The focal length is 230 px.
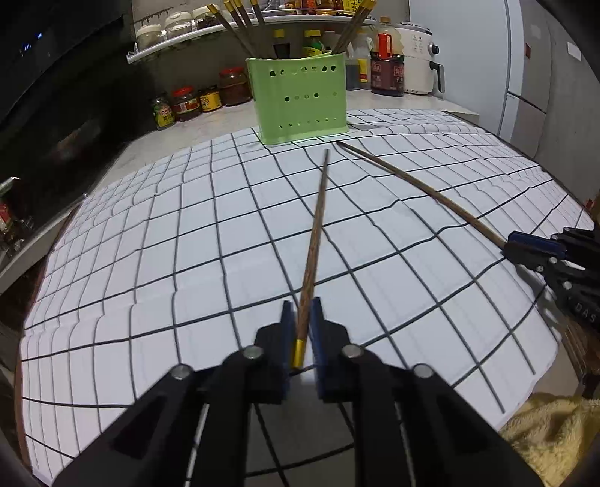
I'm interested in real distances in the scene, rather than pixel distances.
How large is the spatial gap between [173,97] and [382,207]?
761 mm

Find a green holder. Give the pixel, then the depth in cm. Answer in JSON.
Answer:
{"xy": [302, 101], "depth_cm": 27.6}

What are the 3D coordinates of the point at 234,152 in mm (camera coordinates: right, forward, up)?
(-95, 308, 147)

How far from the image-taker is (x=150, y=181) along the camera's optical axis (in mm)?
286

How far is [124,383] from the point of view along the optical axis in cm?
9.9

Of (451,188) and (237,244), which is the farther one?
(451,188)

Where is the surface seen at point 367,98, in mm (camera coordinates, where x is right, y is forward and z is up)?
(199, 546, 451)

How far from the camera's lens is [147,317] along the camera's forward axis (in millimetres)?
133

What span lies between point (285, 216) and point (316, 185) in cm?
5.4

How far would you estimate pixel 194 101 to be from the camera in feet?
1.877

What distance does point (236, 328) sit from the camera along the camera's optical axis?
12.7 cm

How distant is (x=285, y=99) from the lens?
268mm

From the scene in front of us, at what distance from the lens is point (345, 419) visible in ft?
0.292

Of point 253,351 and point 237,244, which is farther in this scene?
point 237,244

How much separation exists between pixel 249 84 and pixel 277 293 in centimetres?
77.4

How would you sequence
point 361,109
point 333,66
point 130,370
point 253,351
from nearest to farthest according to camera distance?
point 253,351, point 130,370, point 333,66, point 361,109

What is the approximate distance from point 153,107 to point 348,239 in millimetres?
783

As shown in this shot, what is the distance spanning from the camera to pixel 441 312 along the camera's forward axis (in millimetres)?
119
